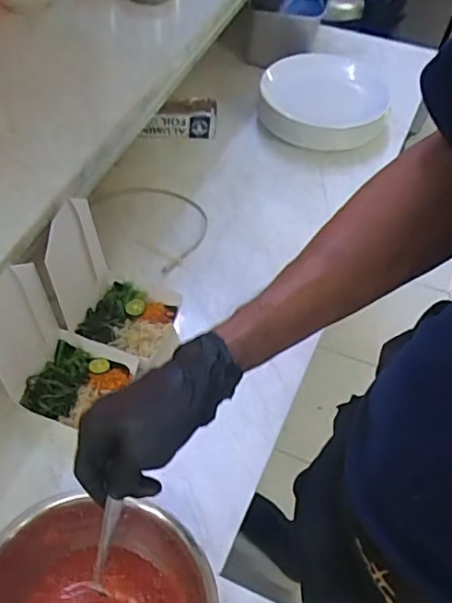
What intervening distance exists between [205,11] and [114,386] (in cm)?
72.0

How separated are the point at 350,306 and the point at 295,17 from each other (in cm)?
97.8

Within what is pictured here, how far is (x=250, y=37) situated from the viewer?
46.74 inches

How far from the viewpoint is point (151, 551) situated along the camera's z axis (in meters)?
0.572

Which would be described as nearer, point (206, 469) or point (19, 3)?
point (206, 469)

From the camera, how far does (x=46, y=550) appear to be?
54.2cm

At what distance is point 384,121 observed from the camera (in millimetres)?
1101

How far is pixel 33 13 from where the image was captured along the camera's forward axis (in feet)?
3.016

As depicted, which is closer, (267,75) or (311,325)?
(311,325)

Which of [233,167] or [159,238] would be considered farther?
[233,167]

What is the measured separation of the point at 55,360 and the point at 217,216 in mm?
399

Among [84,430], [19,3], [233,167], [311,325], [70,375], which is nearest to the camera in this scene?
[84,430]

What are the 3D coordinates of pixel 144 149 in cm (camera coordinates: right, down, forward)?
(-16.2, -27.8, 108.9)

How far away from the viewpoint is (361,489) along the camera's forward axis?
0.432 m

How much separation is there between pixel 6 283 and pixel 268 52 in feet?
2.791

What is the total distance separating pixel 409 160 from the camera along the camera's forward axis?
16.85 inches

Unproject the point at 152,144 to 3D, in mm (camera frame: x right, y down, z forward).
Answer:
(-147, -290, 1100)

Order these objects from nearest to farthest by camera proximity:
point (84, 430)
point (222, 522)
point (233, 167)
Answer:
point (84, 430), point (222, 522), point (233, 167)

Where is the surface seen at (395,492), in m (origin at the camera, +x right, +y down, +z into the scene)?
(0.124, 0.143, 0.402)

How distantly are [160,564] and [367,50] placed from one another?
1.186 metres

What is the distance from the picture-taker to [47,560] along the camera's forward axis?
0.542 metres

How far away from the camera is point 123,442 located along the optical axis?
0.356m

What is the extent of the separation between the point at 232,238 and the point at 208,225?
0.160 ft
